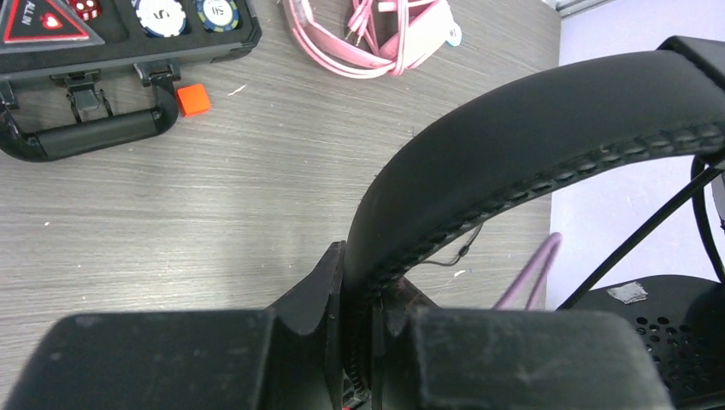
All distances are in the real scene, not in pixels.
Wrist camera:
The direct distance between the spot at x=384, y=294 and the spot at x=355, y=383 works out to 0.035 m.
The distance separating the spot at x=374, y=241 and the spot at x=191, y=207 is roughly 0.358 m.
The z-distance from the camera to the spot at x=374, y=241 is 0.085 m.
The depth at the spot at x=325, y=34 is 0.426 m.
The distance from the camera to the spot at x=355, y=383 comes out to 0.108 m.
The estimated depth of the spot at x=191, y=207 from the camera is 0.391 m.
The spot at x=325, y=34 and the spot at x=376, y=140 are 0.158 m apart.
